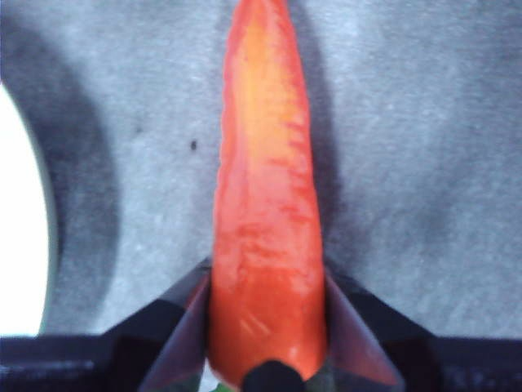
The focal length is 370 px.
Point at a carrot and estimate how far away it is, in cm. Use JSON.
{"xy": [266, 211], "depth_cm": 10.2}
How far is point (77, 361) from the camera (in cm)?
8.0
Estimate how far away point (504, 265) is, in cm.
12.7
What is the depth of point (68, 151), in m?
0.16
